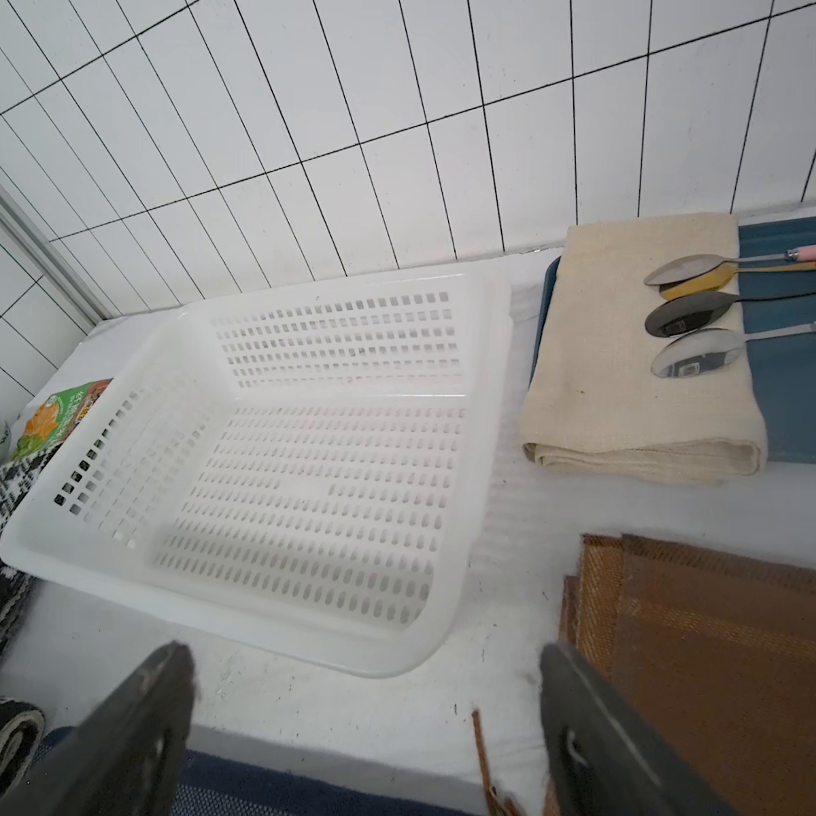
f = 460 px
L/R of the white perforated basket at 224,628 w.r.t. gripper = left
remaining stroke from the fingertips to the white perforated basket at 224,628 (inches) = 4
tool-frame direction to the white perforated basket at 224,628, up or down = down
